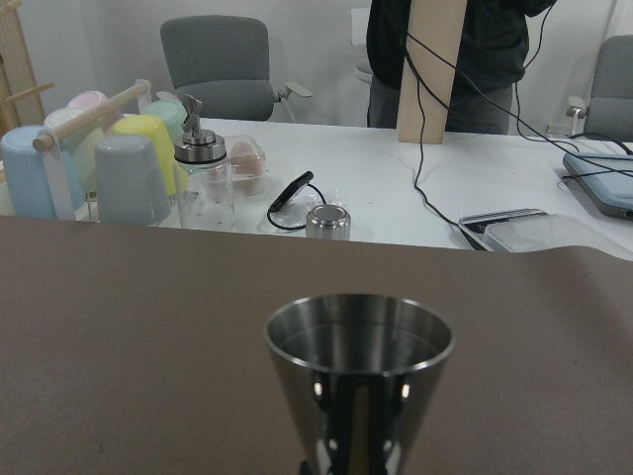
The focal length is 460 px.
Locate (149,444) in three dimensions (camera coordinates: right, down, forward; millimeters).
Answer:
(-88, 108, 242)

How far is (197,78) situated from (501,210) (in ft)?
5.003

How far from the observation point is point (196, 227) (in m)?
0.485

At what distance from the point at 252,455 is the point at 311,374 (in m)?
0.111

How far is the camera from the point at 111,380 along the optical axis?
0.912ft

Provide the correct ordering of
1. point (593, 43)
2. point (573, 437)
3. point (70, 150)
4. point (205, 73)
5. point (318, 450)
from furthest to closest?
point (593, 43) > point (205, 73) > point (70, 150) > point (573, 437) > point (318, 450)

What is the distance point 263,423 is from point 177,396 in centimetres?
5.5

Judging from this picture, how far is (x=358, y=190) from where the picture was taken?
0.767 meters

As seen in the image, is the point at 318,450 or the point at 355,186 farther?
the point at 355,186

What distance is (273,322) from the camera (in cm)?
19.0

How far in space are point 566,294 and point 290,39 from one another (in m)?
2.018

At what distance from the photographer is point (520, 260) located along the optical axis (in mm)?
404

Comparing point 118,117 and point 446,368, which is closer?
point 446,368

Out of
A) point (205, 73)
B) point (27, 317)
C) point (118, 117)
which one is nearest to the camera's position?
point (27, 317)

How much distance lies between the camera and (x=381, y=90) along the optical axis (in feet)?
3.771

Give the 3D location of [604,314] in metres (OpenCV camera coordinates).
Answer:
(0.216, 0.056, 0.345)

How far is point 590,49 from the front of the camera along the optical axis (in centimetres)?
206.1

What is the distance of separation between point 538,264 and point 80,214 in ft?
1.533

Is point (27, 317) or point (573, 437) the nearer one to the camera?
point (573, 437)

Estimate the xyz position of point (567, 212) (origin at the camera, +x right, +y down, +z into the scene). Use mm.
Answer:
(394, -44, 723)

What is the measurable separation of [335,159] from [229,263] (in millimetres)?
535

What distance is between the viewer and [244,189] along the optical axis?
73.2 centimetres

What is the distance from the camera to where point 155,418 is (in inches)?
10.09
